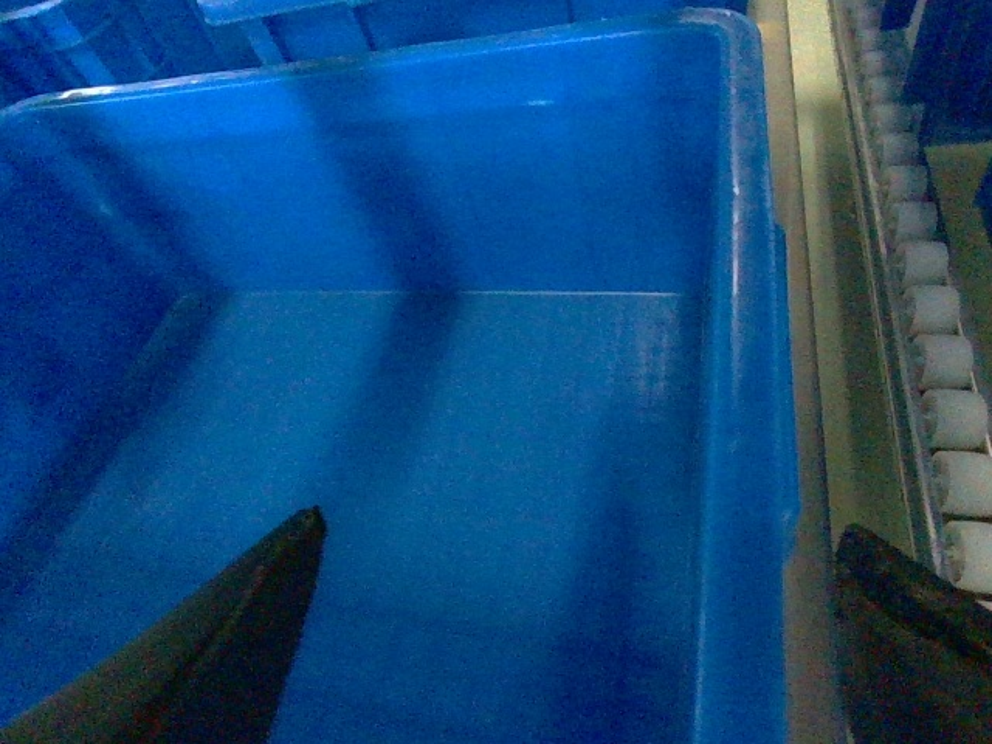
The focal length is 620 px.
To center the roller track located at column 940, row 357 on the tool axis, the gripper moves 22.5 centimetres right and 8.6 centimetres down.
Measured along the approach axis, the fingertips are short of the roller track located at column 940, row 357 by 22.7 centimetres.
